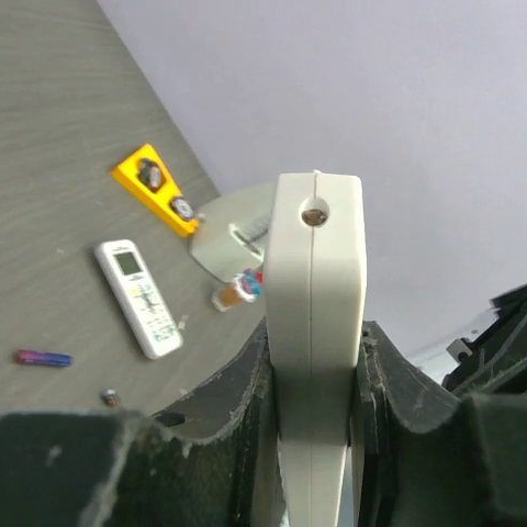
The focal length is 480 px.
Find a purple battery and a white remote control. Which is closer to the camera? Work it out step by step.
Purple battery: pixel (31, 357), depth ≈ 37.8 cm
White remote control: pixel (122, 264), depth ≈ 49.7 cm
Comparison: 37.8 < 49.7
Closer: purple battery
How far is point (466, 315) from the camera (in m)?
0.868
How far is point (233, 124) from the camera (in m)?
0.809
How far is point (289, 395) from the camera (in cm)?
11.5
